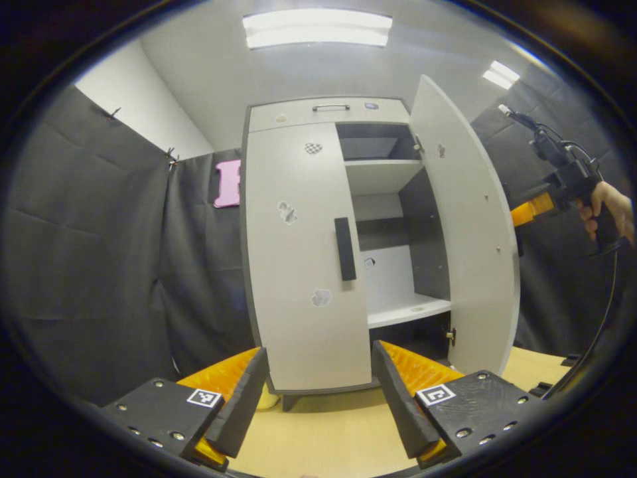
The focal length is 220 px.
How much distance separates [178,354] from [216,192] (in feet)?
3.555

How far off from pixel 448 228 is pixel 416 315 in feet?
0.879

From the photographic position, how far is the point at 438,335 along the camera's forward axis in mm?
545

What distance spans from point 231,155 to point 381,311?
1.228 metres

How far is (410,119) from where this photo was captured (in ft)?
1.680

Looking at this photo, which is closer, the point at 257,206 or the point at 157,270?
the point at 257,206

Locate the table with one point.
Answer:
(326, 439)

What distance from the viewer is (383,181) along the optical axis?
2.199 ft

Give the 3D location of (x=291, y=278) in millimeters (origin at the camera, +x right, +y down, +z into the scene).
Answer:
(-60, 99, 460)

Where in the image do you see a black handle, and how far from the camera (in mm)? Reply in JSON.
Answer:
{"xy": [345, 248], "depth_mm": 432}

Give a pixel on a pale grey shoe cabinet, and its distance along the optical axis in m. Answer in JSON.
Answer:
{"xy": [326, 113], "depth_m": 0.548}

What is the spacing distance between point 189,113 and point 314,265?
2614 mm

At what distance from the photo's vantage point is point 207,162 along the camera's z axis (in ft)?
3.598

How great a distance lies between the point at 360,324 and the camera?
0.430 metres

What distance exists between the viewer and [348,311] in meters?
0.439

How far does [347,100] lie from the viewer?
561 mm

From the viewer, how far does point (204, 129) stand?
6.892 feet

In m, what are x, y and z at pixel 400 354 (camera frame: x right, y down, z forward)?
(0.054, 0.085, 0.113)

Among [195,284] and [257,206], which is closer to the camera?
[257,206]

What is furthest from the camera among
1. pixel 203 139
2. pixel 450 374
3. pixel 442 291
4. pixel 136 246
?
pixel 203 139
